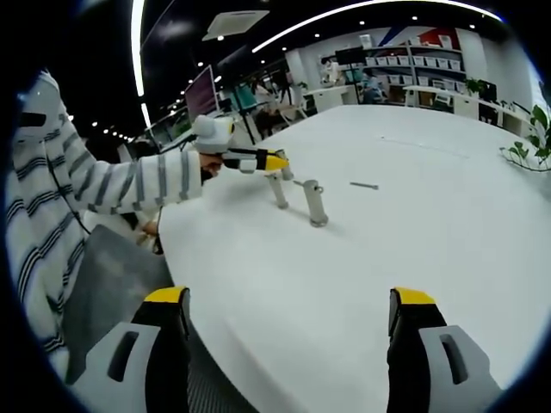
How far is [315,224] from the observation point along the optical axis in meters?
0.26

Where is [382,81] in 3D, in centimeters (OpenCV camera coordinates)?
(262.5, -345.0, 342.7)

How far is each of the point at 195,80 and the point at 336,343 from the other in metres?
1.06

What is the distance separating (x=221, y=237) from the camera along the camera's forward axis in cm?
30.1

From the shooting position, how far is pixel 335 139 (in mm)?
510

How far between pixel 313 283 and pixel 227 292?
0.358 ft

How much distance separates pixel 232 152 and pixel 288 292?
267mm

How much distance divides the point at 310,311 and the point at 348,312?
3.8cm

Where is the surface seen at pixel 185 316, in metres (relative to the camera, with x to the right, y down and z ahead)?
(-0.053, 0.057, 0.077)

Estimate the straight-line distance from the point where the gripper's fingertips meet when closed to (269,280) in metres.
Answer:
0.09

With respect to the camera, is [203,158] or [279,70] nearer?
[203,158]

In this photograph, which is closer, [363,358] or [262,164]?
[363,358]

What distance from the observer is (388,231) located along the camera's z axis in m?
0.21

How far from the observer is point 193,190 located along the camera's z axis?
0.34 metres

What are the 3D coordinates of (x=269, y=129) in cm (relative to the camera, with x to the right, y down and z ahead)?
(-19.7, -114.6, 239.4)

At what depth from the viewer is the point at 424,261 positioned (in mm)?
156

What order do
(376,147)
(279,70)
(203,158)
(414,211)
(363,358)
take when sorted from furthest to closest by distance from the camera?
(279,70) > (376,147) > (203,158) > (414,211) > (363,358)

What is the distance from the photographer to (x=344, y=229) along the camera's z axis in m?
0.23

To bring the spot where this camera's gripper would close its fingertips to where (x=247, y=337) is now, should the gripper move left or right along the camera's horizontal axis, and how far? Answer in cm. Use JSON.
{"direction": "left", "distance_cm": 4.2}

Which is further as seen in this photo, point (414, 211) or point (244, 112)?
point (244, 112)

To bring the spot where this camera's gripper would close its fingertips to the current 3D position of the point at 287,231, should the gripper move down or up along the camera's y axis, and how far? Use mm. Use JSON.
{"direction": "up", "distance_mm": 31}

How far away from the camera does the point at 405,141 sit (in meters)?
0.39

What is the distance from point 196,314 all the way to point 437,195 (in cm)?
39.5

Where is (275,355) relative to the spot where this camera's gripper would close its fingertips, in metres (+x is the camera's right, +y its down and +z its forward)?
(-0.012, 0.076, 0.008)

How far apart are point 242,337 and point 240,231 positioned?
0.17 m

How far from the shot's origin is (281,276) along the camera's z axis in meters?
0.21

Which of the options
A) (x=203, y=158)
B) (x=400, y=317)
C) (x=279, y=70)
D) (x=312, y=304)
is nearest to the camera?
(x=400, y=317)
